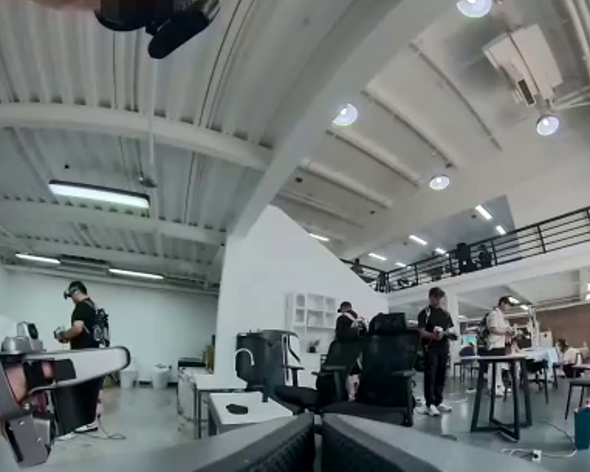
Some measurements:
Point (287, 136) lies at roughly 1.92 metres from the camera.
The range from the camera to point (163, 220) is 3.57 metres.
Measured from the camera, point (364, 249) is 9.62 metres away.
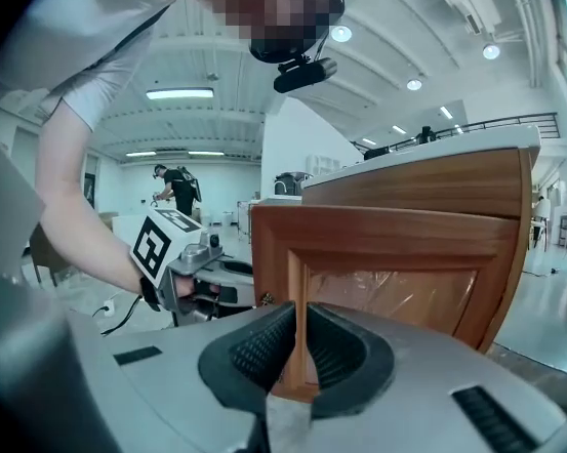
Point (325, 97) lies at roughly 6.10 metres from the camera.
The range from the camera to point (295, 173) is 2.80 metres.
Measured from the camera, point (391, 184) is 0.22 metres away.
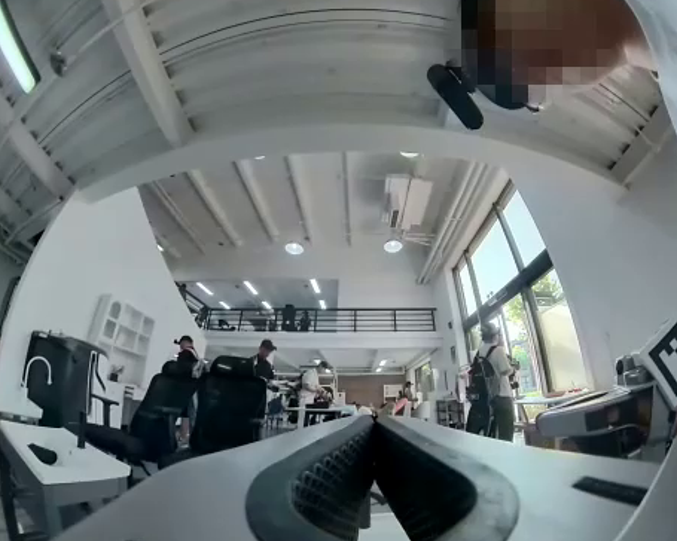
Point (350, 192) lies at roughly 6.66 metres from the camera.
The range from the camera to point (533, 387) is 2.71 metres.
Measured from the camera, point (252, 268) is 8.37 metres away.
